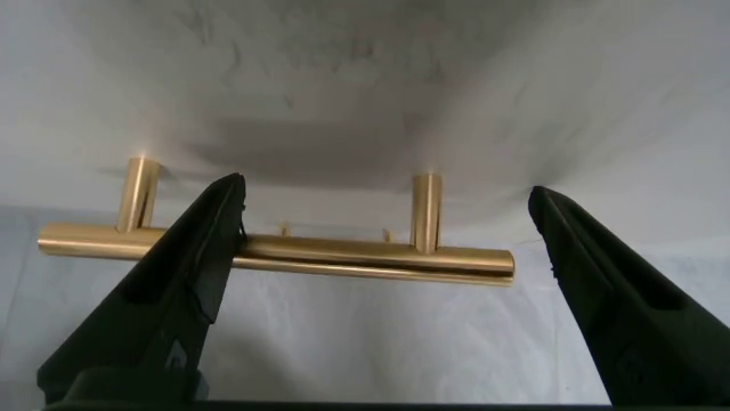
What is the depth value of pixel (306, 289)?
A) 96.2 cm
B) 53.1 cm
B)
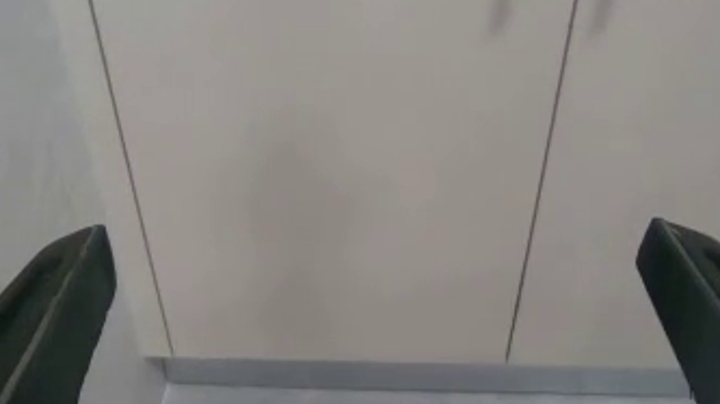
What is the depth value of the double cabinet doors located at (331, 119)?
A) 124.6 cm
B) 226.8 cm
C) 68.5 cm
C)
